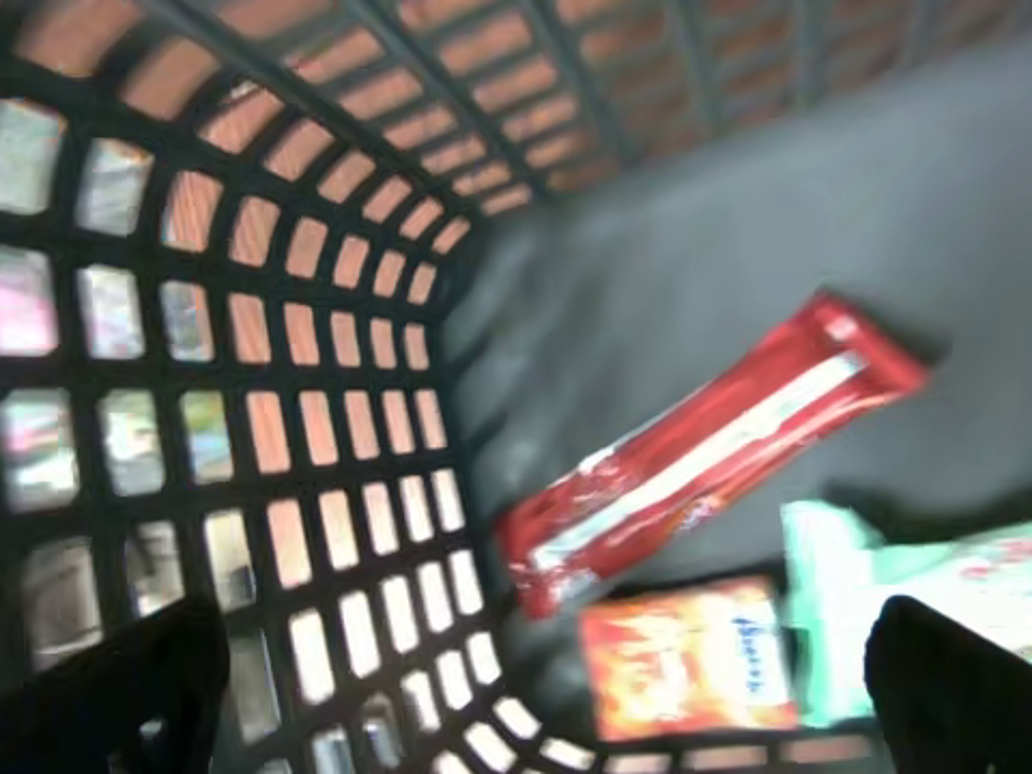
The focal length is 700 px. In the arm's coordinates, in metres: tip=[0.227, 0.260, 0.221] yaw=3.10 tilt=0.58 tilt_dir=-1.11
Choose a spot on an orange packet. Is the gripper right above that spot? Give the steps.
Orange packet: at (686, 658)
Spot straight below the gripper: (682, 501)
Gap right in the image ≈ 0.002 m
Gap up in the image ≈ -0.058 m
Image right, in the arm's axes = (cos(yaw), sin(yaw)) = (cos(3.10), sin(3.10)) = (-0.999, 0.042)
Image up, in the arm's axes = (-sin(yaw), cos(yaw)) = (-0.042, -0.999)
Move = gap right × image right + gap up × image up = 0.002 × (-0.999, 0.042) + (-0.058) × (-0.042, -0.999) = (0.000, 0.058) m
Goal = tip + move = (0.227, 0.260) + (0.000, 0.058) = (0.227, 0.318) m
Length of the move = √(0.000² + 0.058²) = 0.058 m
Lined up (within 0.02 m)? 0.058 ≥ 0.02, so no
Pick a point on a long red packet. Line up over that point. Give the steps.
Long red packet: at (699, 450)
Spot straight below the gripper: (682, 501)
Gap right in the image ≈ 0.006 m
Gap up in the image ≈ 0.019 m
Image right, in the arm's axes = (cos(yaw), sin(yaw)) = (cos(3.10), sin(3.10)) = (-0.999, 0.042)
Image up, in the arm's axes = (-sin(yaw), cos(yaw)) = (-0.042, -0.999)
Move = gap right × image right + gap up × image up = 0.006 × (-0.999, 0.042) + 0.019 × (-0.042, -0.999) = (-0.007, -0.019) m
Goal = tip + move = (0.227, 0.260) + (-0.007, -0.019) = (0.220, 0.241) m
Length of the move = √((-0.007)² + (-0.019)²) = 0.02025 m
Already lined up (within 0.02 m)? 0.02025 ≥ 0.02, so no
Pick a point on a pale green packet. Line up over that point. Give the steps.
Pale green packet: at (990, 581)
Spot straight below the gripper: (682, 501)
Gap right in the image ≈ 0.099 m
Gap up in the image ≈ -0.020 m
Image right, in the arm's axes = (cos(yaw), sin(yaw)) = (cos(3.10), sin(3.10)) = (-0.999, 0.042)
Image up, in the arm's axes = (-sin(yaw), cos(yaw)) = (-0.042, -0.999)
Move = gap right × image right + gap up × image up = 0.099 × (-0.999, 0.042) + (-0.020) × (-0.042, -0.999) = (-0.098, 0.024) m
Goal = tip + move = (0.227, 0.260) + (-0.098, 0.024) = (0.129, 0.284) m
Length of the move = √((-0.098)² + 0.024²) = 0.101 m
Already lined up (within 0.02 m)? 0.101 ≥ 0.02, so no
